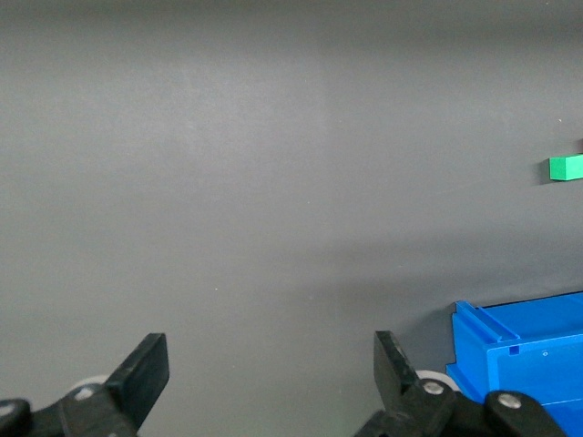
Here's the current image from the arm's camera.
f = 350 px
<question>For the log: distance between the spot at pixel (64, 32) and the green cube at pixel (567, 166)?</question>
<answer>0.791 m</answer>
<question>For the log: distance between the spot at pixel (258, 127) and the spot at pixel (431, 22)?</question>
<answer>0.306 m</answer>
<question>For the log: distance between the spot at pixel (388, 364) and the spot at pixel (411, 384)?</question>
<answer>0.014 m</answer>
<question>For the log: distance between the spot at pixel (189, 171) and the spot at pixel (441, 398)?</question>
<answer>0.525 m</answer>
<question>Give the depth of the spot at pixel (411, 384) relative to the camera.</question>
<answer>0.111 m</answer>
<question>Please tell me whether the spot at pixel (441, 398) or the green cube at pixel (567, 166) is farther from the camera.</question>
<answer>the green cube at pixel (567, 166)</answer>
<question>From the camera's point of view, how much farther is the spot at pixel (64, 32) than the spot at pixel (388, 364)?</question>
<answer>0.402 m</answer>
